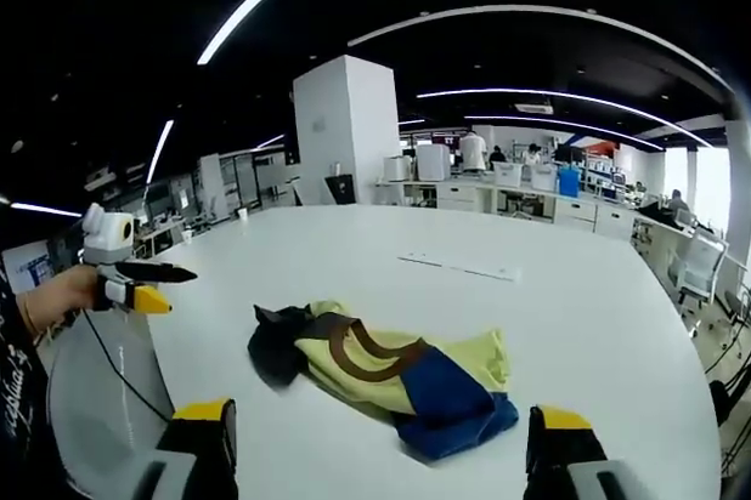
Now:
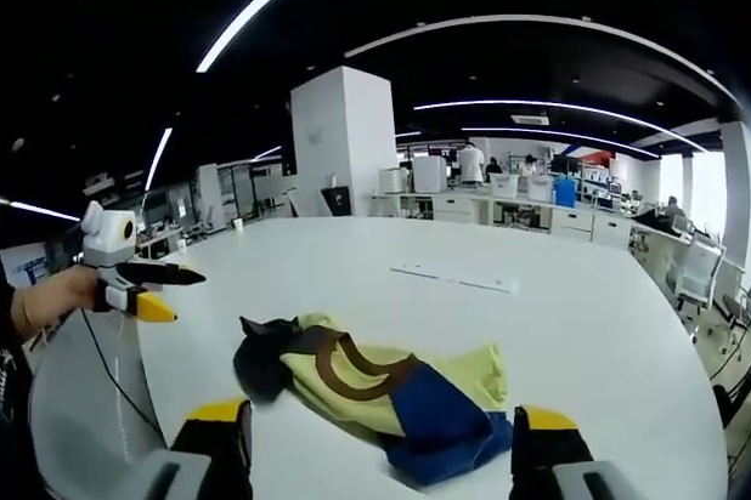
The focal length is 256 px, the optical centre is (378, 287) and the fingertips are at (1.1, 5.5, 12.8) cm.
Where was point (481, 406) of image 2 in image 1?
[485, 387]
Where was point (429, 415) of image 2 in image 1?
[437, 395]
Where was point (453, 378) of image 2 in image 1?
[460, 360]
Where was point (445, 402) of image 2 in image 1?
[452, 382]
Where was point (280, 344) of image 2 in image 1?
[293, 330]
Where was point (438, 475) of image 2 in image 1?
[444, 449]
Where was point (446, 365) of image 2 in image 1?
[453, 349]
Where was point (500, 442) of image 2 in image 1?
[502, 420]
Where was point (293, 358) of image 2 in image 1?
[307, 343]
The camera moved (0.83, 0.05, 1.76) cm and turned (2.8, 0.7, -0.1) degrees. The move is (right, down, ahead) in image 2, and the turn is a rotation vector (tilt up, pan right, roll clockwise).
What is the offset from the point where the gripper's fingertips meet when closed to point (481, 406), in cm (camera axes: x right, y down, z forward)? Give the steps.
In image 1: (485, 387)
Lens distortion: too large to triangulate
Depth: about 22.3 cm
Right of the camera: about 10.3 cm
Down from the camera: about 12.0 cm
Offset = (right, down, depth) - fingertips = (10.3, 12.0, 22.3) - (1.1, 5.5, 12.8) = (9.2, 6.5, 9.5) cm
Is that point where the fingertips would close? no
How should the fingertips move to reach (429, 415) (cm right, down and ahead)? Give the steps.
In image 1: (437, 395)
Lens distortion: too large to triangulate
Depth: about 20.3 cm
Right of the camera: about 4.5 cm
Down from the camera: about 11.3 cm
Offset = (right, down, depth) - fingertips = (4.5, 11.3, 20.3) - (1.1, 5.5, 12.8) = (3.4, 5.8, 7.5) cm
Is that point where the fingertips would close? no
